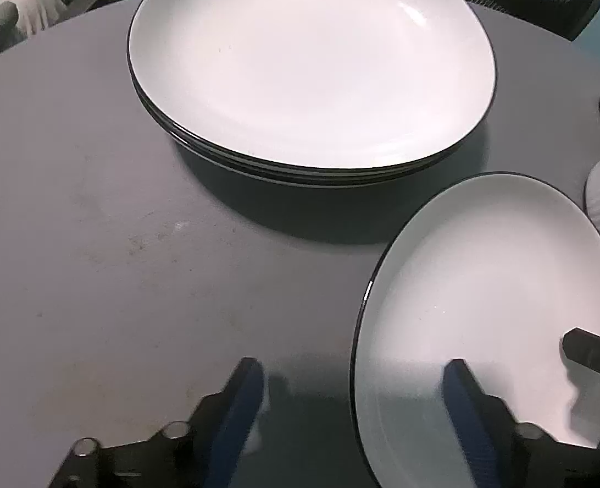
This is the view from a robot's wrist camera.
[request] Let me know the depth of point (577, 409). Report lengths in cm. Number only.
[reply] 11.8
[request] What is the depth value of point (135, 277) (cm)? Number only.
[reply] 12.9
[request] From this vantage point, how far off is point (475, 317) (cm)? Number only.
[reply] 13.3
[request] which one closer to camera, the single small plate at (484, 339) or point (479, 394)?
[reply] point (479, 394)
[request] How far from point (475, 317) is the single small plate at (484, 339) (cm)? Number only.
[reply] 1.2
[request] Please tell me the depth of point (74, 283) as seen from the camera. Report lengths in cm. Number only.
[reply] 12.5
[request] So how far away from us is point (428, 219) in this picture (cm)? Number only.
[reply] 11.8
